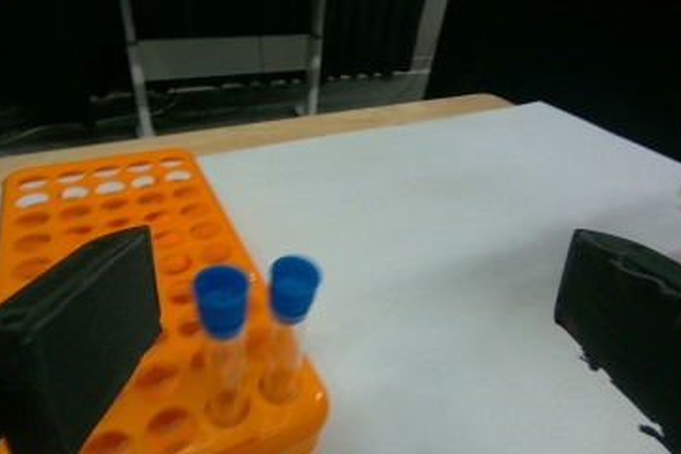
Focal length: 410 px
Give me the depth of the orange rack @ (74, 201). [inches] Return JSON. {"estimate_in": 10.2}
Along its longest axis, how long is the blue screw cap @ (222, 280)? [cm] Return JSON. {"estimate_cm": 2.2}
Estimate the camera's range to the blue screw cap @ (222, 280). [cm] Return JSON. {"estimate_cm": 12.1}
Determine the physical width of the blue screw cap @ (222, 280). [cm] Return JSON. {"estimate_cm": 1.4}
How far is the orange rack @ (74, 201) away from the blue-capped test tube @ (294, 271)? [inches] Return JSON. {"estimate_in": 7.8}
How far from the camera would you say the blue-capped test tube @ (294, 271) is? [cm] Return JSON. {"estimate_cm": 13.2}
